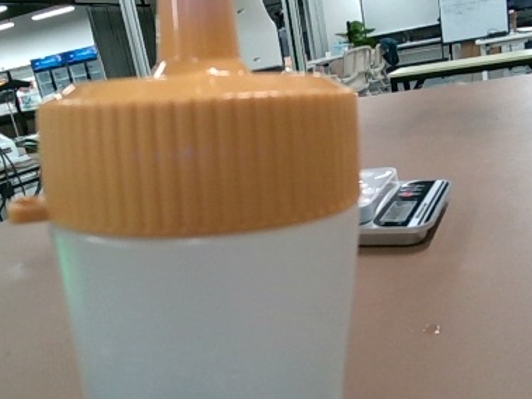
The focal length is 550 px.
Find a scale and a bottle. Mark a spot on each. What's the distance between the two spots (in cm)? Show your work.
Scale: pixel (400, 212), depth ≈ 47.5 cm
Bottle: pixel (201, 181), depth ≈ 7.1 cm
Gap in the image plane ≈ 11.0 cm
Depth gap = 47.5 − 7.1 = 40.4 cm
Total distance = √(gap in the image plane² + depth gap²) = √(11.0² + 40.4²) = 41.9 cm
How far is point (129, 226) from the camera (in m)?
0.07
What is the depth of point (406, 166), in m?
0.72
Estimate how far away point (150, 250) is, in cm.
7.3
